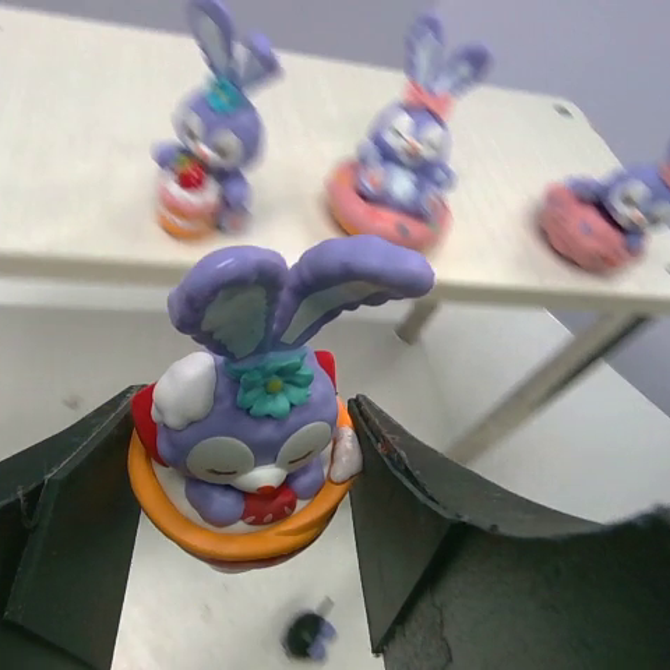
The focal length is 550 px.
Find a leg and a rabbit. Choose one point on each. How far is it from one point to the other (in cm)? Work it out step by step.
Leg: at (612, 328), depth: about 33.8 cm
Rabbit: at (218, 126), depth: about 21.5 cm
Difference in the image plane: about 24.6 cm
Depth difference = 33.8 - 21.5 = 12.3 cm
Straight-line distance = sqrt(difference in the image plane^2 + depth difference^2) = sqrt(24.6^2 + 12.3^2) = 27.5 cm
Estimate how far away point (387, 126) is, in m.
0.254
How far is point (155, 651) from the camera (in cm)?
44.9
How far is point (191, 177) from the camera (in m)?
0.226
